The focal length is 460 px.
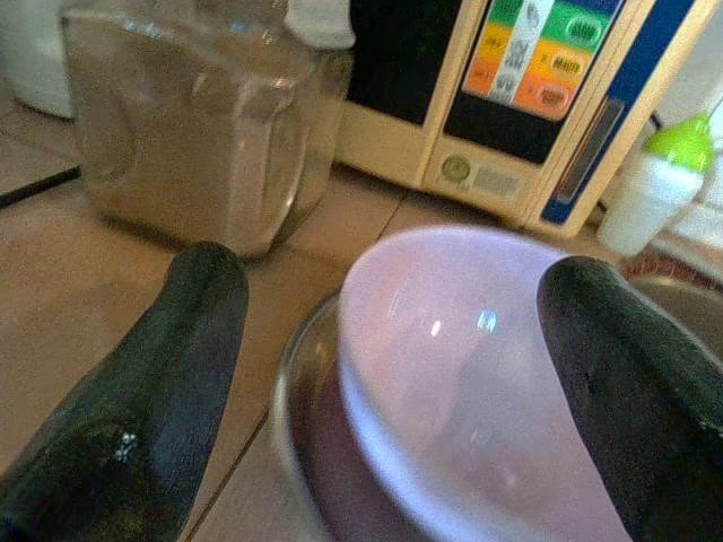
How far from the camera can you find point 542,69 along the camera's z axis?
27.4 centimetres

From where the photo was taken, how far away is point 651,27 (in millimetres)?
251

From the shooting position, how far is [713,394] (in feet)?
0.196

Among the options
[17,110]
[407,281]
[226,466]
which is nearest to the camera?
[226,466]

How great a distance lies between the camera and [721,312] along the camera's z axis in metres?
0.391

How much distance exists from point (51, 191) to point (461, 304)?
0.805 ft

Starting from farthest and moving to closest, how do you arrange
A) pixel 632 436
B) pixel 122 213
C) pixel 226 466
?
1. pixel 122 213
2. pixel 226 466
3. pixel 632 436

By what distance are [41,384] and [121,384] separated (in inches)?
5.91

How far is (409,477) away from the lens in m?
0.118

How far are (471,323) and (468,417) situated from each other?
44 millimetres

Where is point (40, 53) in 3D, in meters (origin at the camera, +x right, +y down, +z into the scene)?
(-0.217, -0.146, 0.303)

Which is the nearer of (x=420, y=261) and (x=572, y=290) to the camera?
(x=572, y=290)

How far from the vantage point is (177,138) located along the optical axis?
0.676 ft

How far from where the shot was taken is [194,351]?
70 mm

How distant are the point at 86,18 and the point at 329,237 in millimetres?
163

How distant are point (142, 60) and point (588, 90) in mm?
245

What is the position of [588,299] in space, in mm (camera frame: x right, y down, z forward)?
(43, 5, 86)

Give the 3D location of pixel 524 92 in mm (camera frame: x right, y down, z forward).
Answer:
(101, -112, 282)

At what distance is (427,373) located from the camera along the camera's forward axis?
19.5 cm

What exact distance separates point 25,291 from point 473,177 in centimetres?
26.9

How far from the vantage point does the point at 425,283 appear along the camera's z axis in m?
0.205

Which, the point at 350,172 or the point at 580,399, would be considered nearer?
the point at 580,399

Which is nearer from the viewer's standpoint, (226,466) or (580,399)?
(580,399)
